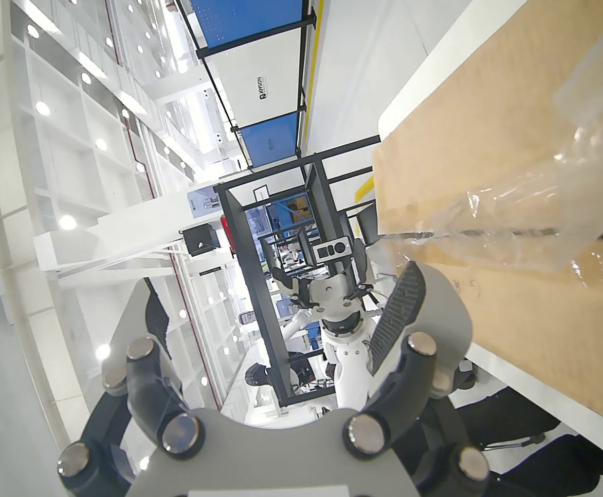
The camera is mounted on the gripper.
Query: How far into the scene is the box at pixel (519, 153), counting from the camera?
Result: About 13.6 centimetres.
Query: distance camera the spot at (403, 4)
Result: The camera is 120.1 centimetres from the spot at (403, 4).
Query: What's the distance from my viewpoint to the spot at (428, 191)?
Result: About 23.1 centimetres.
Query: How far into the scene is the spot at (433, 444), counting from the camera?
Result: Estimated at 7.1 centimetres.
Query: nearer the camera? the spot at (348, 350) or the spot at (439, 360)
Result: That would be the spot at (439, 360).
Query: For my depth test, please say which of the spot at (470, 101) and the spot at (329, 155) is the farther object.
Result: The more distant is the spot at (329, 155).
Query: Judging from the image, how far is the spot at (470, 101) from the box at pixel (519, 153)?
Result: Close to 5.5 centimetres.
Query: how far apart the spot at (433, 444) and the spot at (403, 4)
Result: Best guess: 177.2 centimetres.
